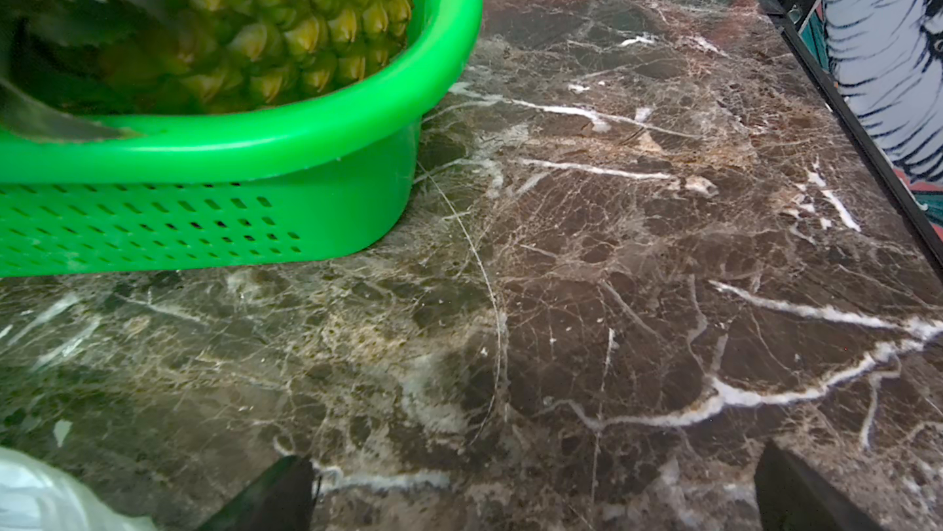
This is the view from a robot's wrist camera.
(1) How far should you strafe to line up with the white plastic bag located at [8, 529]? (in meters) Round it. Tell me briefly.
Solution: Best guess: 0.13 m to the left.
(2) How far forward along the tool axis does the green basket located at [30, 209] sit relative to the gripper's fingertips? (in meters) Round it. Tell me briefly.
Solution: Still 0.05 m.
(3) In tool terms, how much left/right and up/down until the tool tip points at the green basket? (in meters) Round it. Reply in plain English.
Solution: 0.14 m to the left and 0.04 m up to line up with the green basket.
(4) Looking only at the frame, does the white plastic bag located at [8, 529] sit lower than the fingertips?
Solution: Yes.
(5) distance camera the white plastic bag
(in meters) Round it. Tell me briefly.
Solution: Somewhere near 0.11 m.
